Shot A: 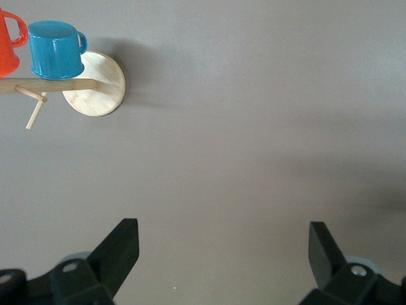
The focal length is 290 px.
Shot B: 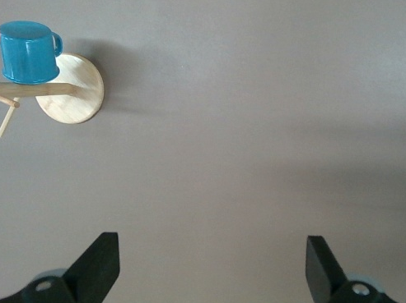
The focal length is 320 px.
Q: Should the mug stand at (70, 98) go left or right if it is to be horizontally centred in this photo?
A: right
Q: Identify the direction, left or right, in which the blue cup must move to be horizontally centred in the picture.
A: right
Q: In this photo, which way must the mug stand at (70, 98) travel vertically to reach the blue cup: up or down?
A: up
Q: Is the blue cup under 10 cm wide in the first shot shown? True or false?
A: true
